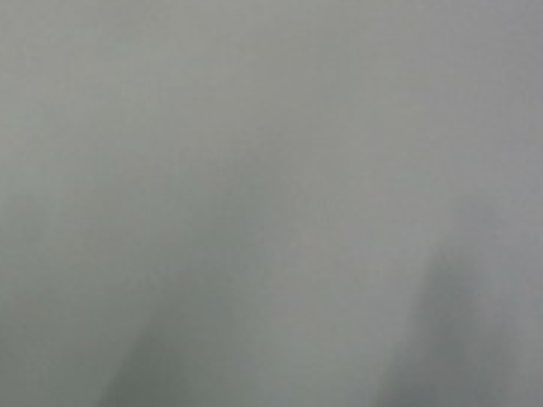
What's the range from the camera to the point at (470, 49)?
17 cm
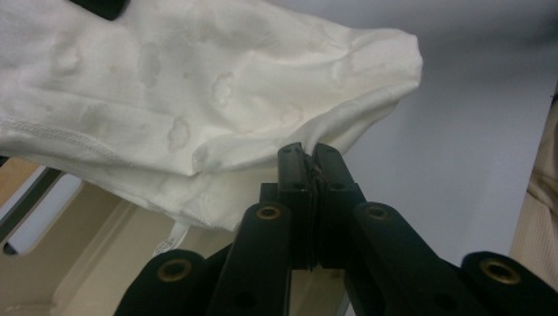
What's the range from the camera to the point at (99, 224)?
30 cm
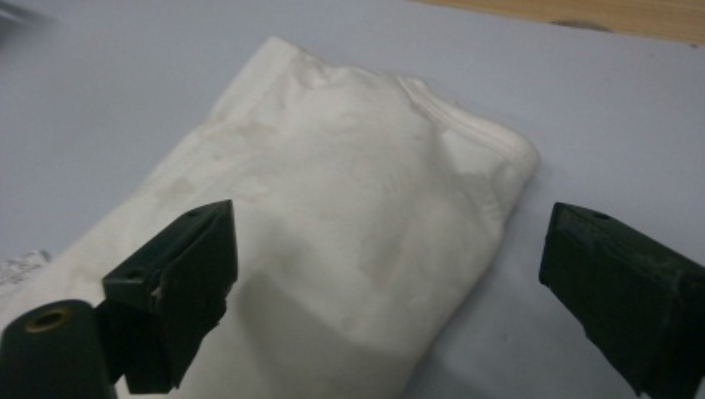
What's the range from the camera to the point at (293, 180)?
12 cm
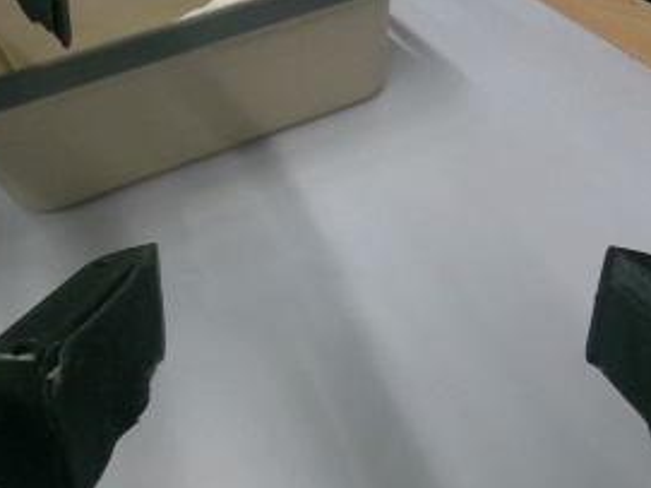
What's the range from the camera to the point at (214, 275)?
26 cm
